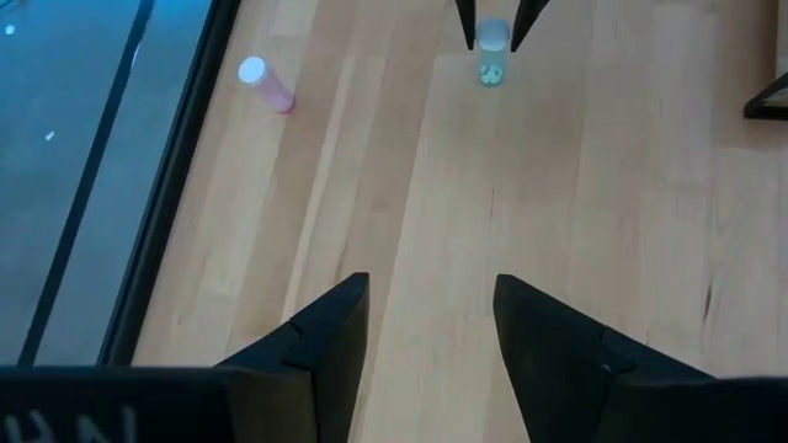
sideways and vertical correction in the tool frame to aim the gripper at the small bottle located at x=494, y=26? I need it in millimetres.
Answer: To center the small bottle located at x=494, y=26 on the tool axis, the gripper moves 65 millimetres to the right and 96 millimetres up.
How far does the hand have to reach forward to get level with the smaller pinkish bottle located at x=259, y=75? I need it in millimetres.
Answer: The smaller pinkish bottle located at x=259, y=75 is 280 millimetres ahead.
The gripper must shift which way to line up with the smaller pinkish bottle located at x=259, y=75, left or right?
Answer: It's left for the smaller pinkish bottle located at x=259, y=75.
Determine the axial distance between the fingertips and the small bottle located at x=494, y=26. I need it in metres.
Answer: Still 0.249 metres.
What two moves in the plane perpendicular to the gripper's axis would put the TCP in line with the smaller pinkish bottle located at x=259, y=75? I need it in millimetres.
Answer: To center the smaller pinkish bottle located at x=259, y=75 on the tool axis, the gripper moves 134 millimetres to the left and 60 millimetres up.
